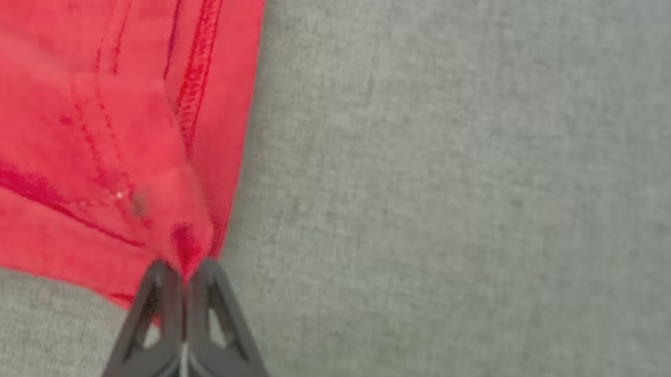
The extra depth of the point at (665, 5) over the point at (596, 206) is 38 mm.
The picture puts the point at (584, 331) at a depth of 168 mm.
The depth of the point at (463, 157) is 181 mm.
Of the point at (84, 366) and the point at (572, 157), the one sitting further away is the point at (572, 157).
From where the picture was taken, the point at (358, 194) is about 169 mm away.
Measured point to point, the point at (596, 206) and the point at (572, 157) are 16 mm apart.
